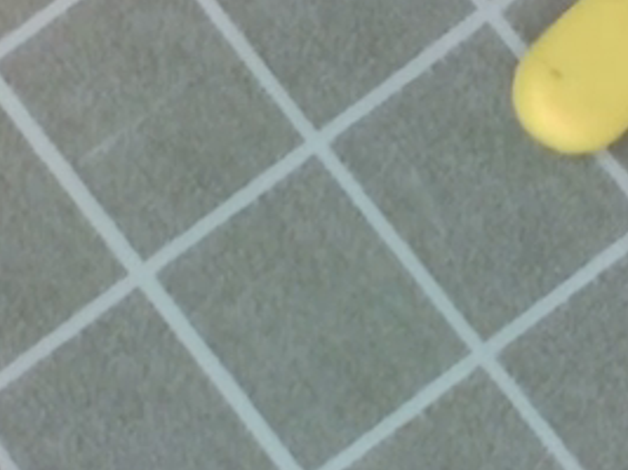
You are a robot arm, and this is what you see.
1. Are the camera and the spot at 12,264 separated by more than 40 cm? Write 1 for yes and 0 for no.
0
2. Are the camera and the spot at 539,226 separated by more than 10 cm? Write 1 for yes and 0 for no.
1
3. Are the camera and the spot at 426,459 separated by more than 40 cm? Write 1 for yes and 0 for no.
0
4. Are the camera and the spot at 250,3 separated by more than 60 cm? Write 1 for yes and 0 for no.
0
5. Are the camera and the spot at 314,179 separated by more than 10 cm? Write 1 for yes and 0 for no.
1
6. Are the camera and the spot at 252,48 separated by more than 60 cm? Write 1 for yes and 0 for no.
0
7. What's the camera's distance to the spot at 438,294? No need to be exact.
Around 25 cm
